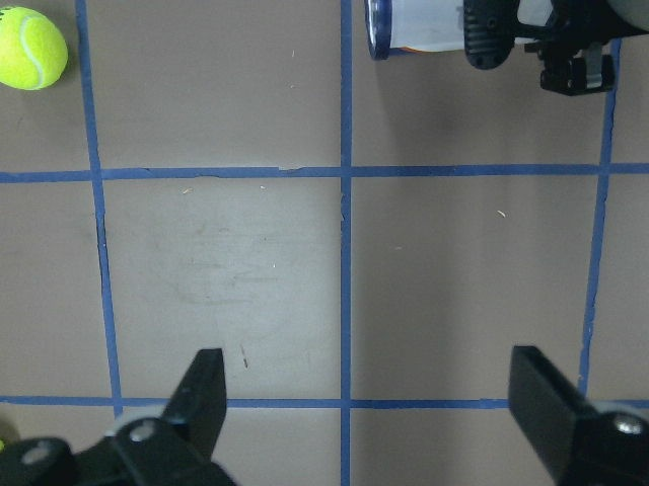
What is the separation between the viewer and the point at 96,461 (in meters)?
0.097

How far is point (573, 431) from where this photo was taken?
0.106m

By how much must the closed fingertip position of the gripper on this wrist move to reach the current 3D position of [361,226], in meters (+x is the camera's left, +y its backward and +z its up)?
(-0.016, -0.298, 0.053)

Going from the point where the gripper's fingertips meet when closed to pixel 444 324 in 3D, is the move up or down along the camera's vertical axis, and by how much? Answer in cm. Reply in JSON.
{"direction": "down", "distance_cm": 4.4}

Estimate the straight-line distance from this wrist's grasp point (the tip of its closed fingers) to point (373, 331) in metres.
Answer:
0.323

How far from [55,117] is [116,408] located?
301mm

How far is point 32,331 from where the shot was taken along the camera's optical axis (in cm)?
48.8

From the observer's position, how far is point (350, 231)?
45.8 centimetres

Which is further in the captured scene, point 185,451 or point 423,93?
point 423,93

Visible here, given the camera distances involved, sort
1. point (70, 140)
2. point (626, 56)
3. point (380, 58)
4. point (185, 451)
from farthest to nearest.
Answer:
point (70, 140), point (626, 56), point (380, 58), point (185, 451)

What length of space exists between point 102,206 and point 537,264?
0.426m

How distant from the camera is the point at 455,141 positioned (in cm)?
43.9

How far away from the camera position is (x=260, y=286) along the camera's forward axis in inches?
18.56

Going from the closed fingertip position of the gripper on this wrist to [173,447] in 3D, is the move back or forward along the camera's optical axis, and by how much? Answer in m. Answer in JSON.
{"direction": "back", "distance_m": 0.065}

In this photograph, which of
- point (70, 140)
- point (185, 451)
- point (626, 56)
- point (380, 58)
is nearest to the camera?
point (185, 451)

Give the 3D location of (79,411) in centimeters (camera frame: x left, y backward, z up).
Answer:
(27.0, -50.4, -18.2)

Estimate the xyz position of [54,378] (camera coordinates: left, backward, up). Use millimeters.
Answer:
(294, -498, -144)

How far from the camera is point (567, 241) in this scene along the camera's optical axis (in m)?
0.454

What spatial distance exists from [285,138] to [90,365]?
1.021 feet

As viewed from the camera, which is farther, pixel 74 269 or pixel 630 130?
pixel 74 269

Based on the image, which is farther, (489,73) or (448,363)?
(448,363)

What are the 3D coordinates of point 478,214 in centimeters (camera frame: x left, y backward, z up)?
(-13.8, -45.1, 2.6)

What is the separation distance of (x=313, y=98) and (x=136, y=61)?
6.56 inches

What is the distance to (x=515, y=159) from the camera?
1.445ft

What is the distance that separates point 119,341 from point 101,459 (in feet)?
1.415

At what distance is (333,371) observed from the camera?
0.486 metres

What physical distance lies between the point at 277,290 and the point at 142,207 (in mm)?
154
